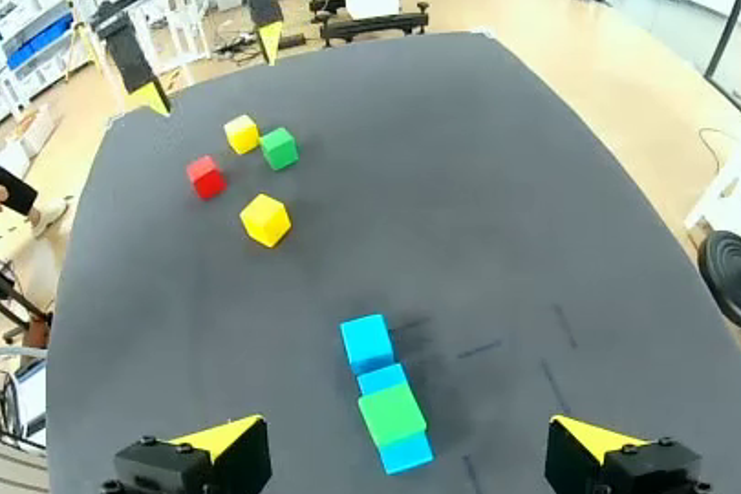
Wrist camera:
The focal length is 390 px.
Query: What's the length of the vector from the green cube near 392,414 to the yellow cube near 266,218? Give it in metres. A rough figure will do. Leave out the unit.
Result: 0.20
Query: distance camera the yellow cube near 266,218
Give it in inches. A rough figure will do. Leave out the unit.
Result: 12
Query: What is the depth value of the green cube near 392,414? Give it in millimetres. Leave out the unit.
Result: 204
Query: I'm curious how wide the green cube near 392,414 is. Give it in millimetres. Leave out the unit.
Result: 30
